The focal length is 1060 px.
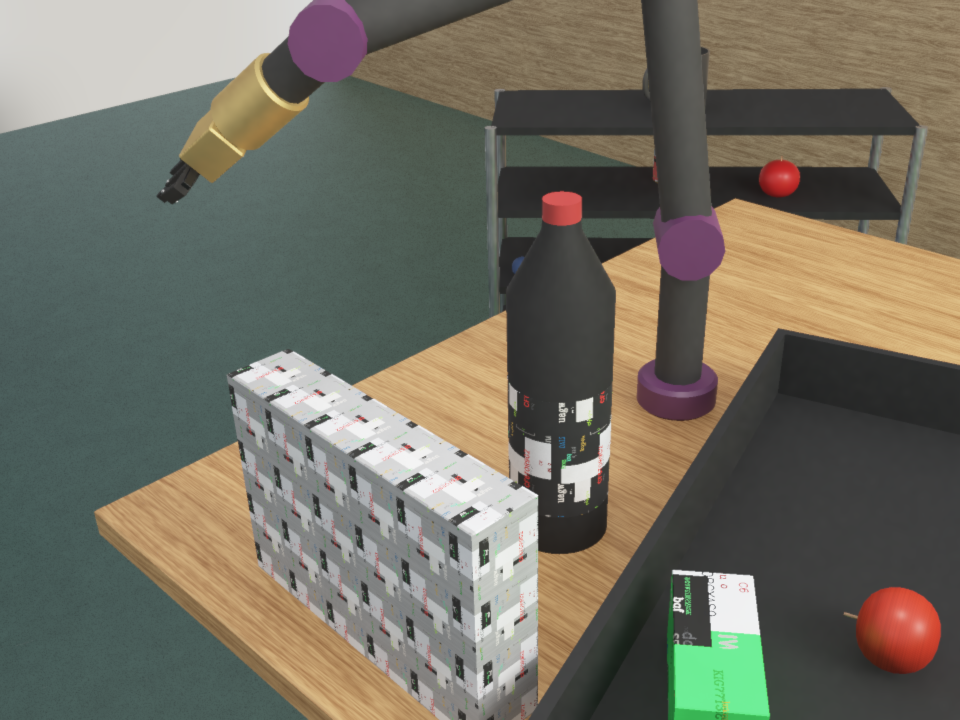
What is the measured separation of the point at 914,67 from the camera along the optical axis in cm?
302.5

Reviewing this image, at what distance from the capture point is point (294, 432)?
0.77 m

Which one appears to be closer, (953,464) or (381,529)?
(381,529)

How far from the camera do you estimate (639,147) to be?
394.7 centimetres

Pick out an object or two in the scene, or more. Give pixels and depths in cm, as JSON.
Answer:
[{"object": "box", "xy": [392, 538], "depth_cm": 71.8}]

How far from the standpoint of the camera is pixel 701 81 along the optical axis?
0.96 m

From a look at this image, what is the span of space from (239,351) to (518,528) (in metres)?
2.23

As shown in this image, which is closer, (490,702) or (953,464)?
(490,702)

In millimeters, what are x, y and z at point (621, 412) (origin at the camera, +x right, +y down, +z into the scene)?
(150, 56, 1119)

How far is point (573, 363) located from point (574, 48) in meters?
3.43

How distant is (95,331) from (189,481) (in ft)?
6.75

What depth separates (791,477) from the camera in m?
1.00

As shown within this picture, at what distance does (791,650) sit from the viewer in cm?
81.1

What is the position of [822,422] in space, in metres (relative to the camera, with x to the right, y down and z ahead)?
(0.352, 0.064, 1.086)

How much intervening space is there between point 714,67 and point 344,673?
10.317ft

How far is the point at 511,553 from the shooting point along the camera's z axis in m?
0.68

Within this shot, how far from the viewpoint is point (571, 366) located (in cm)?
82.9

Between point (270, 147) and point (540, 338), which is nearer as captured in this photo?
point (540, 338)
